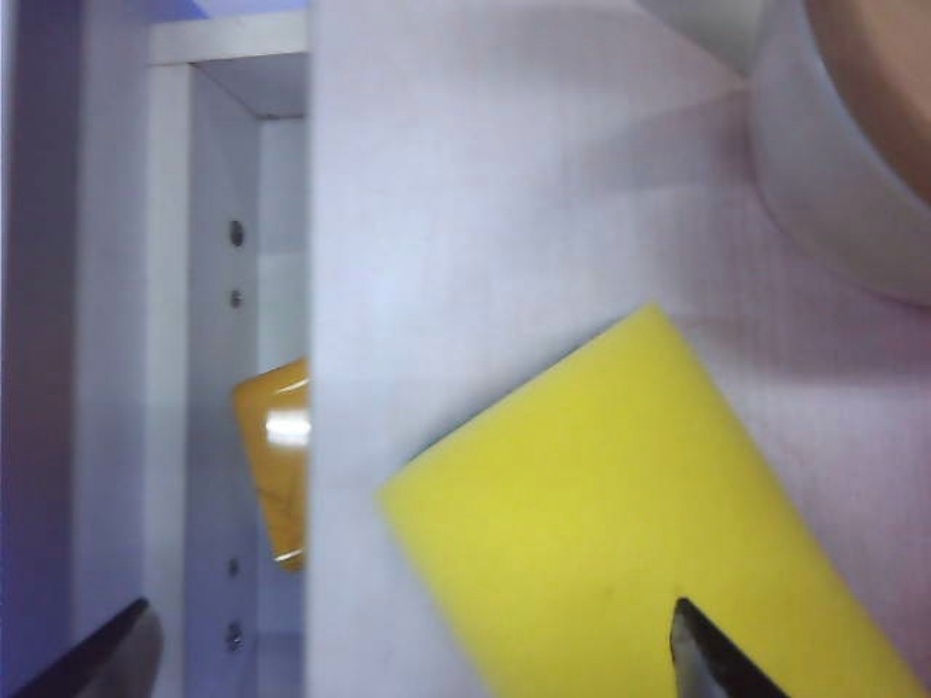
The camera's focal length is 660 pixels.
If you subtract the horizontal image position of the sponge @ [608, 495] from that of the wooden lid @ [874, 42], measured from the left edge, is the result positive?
yes
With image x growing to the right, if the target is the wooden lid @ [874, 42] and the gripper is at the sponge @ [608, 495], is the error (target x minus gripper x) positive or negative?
positive
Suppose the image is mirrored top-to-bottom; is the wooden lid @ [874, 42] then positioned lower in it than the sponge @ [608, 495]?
yes
